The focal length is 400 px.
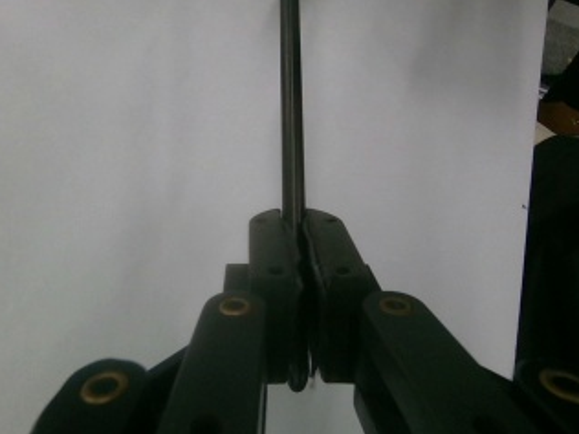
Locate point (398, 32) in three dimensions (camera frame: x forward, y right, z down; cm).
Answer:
(23.1, 6.1, -10.5)

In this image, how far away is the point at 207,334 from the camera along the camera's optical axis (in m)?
0.06

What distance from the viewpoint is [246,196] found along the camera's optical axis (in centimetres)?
16.9

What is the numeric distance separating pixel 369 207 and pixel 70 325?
0.422ft

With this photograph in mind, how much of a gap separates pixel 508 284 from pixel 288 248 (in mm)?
131

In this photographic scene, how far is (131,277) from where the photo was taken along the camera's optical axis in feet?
0.47

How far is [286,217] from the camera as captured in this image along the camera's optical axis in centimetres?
12.2

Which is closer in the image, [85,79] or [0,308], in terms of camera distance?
[0,308]

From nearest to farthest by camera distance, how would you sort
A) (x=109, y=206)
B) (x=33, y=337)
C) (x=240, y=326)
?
(x=240, y=326) < (x=33, y=337) < (x=109, y=206)

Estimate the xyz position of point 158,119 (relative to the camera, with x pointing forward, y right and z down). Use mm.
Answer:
(173, -59, -43)

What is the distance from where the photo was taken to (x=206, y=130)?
0.18m

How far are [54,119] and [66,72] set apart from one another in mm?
26

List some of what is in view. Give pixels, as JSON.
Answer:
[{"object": "handle", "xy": [290, 108]}]

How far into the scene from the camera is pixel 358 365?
80 millimetres

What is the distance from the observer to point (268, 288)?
0.08 metres

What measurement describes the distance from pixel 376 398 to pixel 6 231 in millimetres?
142

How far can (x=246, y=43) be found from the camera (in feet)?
0.67

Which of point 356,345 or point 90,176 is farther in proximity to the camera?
point 90,176
